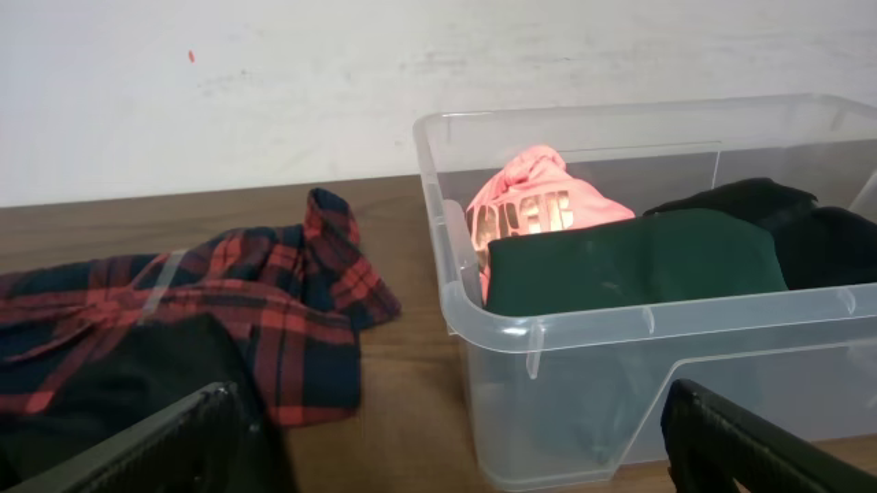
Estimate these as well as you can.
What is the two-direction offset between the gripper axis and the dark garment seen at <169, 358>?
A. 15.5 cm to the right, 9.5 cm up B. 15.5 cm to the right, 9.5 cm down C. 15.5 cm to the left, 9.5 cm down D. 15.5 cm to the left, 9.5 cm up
C
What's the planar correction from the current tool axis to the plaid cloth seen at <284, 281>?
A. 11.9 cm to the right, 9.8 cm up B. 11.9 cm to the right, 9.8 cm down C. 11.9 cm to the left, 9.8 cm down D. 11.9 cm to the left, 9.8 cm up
C
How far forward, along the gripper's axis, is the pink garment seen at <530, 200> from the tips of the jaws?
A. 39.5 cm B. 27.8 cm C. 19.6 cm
B
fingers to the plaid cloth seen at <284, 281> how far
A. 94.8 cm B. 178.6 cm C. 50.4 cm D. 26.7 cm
D
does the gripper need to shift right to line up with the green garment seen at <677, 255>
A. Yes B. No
A
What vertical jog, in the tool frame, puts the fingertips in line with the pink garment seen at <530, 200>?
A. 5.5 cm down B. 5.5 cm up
A
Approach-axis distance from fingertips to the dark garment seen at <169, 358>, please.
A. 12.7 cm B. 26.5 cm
A
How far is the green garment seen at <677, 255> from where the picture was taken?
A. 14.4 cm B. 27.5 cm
B
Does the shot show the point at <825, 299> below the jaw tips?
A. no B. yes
A
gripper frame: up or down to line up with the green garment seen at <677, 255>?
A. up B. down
B
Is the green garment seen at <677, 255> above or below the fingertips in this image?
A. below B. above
B
